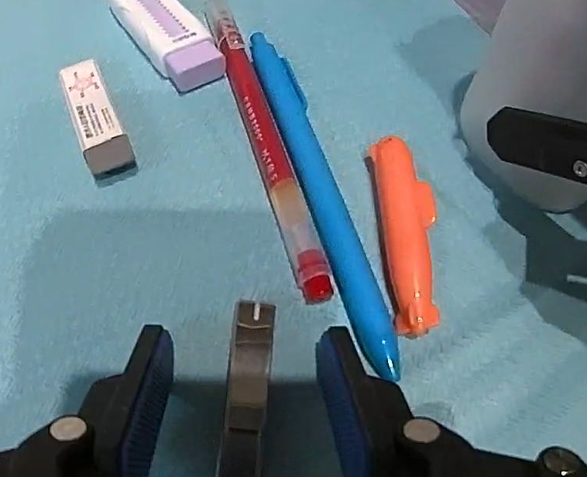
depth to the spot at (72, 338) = 12.2 cm
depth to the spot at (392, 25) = 20.6 cm
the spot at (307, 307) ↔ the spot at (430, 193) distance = 5.2 cm
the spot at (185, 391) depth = 11.9 cm
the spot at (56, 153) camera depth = 15.2 cm
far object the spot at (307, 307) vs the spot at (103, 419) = The spot at (307, 307)
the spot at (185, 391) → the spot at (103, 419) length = 4.0 cm
